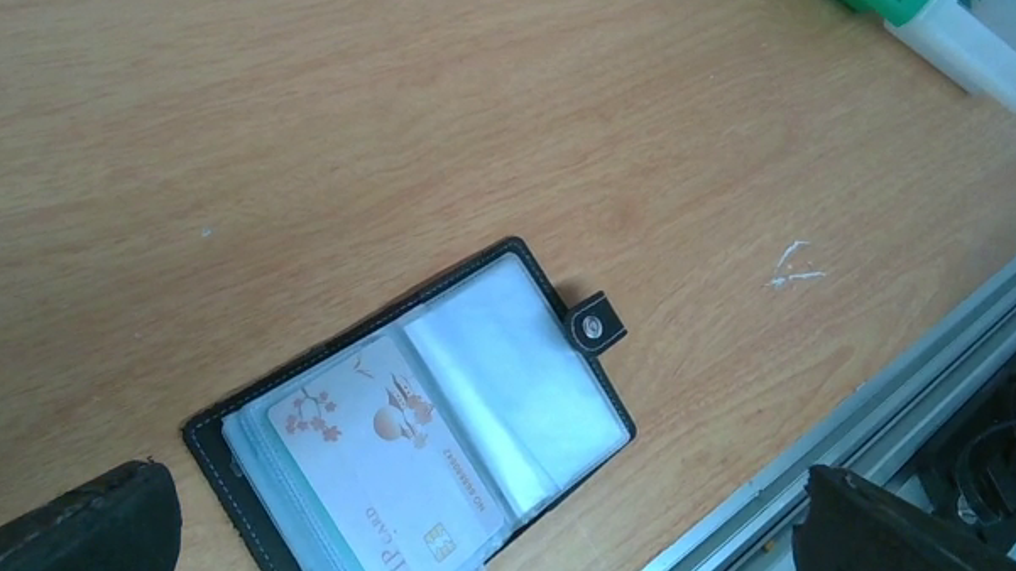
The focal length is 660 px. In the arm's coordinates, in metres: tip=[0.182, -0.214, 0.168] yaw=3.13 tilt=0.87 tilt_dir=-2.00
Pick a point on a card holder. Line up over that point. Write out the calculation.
Card holder: pixel (372, 472)
Where the gripper would land: (300, 491)
Error right in the image ≈ 0.024 m
Error up in the image ≈ 0.007 m
Image right, in the arm's axes = (cos(yaw), sin(yaw)) = (cos(3.13), sin(3.13)) = (-1.000, 0.012)
Image up, in the arm's axes = (-sin(yaw), cos(yaw)) = (-0.012, -1.000)
Move = error right × image right + error up × image up = 0.024 × (-1.000, 0.012) + 0.007 × (-0.012, -1.000) = (-0.024, -0.007) m
Goal = tip + move = (0.182, -0.214) + (-0.024, -0.007) = (0.158, -0.221) m
Length of the move = √((-0.024)² + (-0.007)²) = 0.025 m
Already lined up (within 0.02 m)? 0.025 ≥ 0.02, so no
